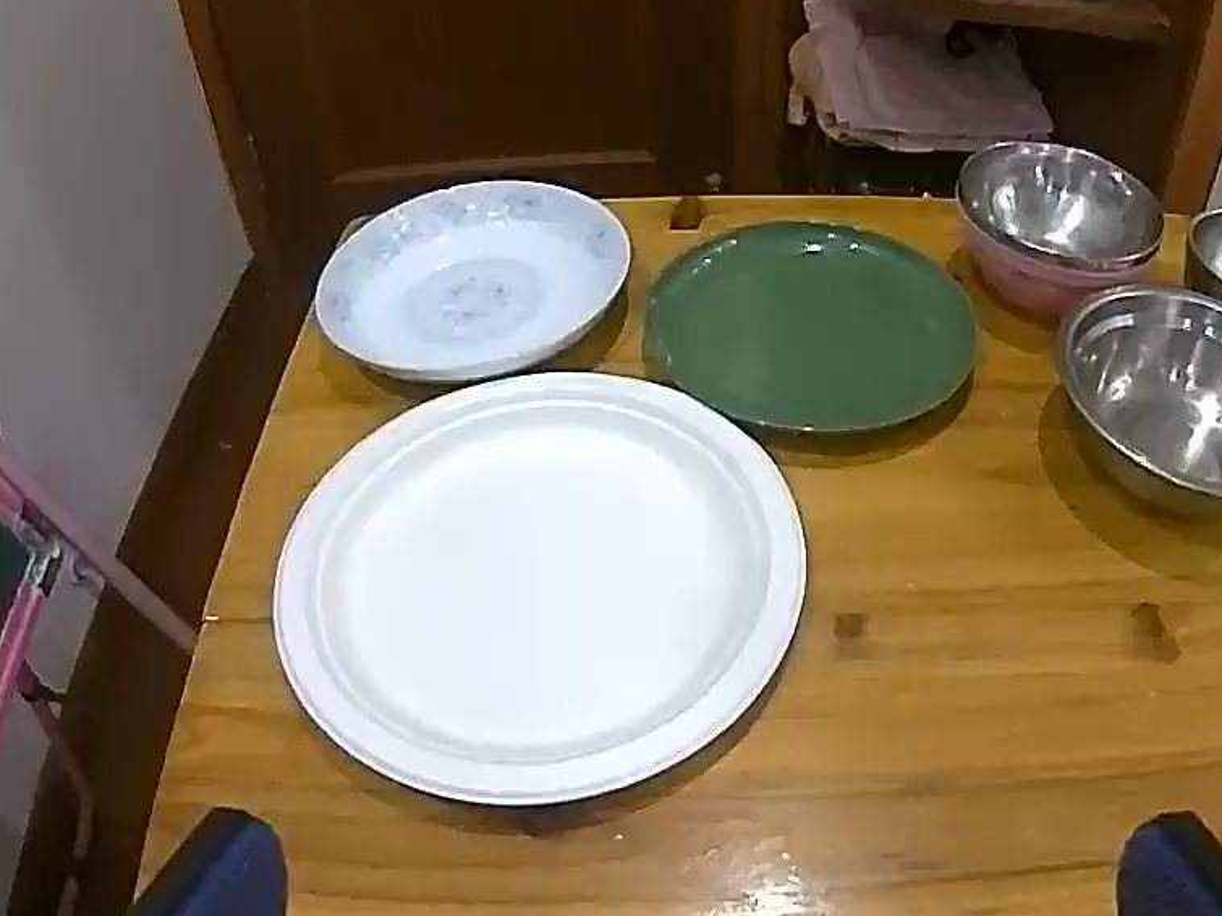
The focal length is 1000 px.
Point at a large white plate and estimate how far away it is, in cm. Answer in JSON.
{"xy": [536, 589], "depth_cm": 42.8}
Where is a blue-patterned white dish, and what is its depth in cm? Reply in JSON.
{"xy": [471, 279], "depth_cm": 55.9}
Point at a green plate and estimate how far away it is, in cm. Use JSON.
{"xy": [810, 324], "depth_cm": 52.6}
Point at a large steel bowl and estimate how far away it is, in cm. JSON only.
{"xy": [1198, 400], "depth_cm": 48.0}
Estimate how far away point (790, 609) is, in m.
0.401
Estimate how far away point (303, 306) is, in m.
1.626
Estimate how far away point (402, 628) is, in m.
0.414
